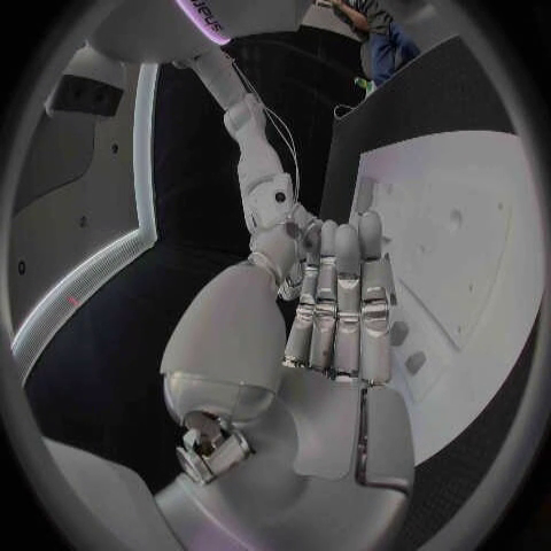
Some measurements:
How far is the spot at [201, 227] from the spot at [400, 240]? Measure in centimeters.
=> 188.9 centimeters
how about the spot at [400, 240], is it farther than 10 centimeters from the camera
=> Yes
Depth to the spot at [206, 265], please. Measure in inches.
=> 65.8 inches
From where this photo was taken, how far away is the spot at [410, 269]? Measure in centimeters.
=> 16.0 centimeters
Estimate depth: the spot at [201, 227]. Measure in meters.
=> 1.688 meters
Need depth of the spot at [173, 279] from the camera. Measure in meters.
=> 1.395 meters
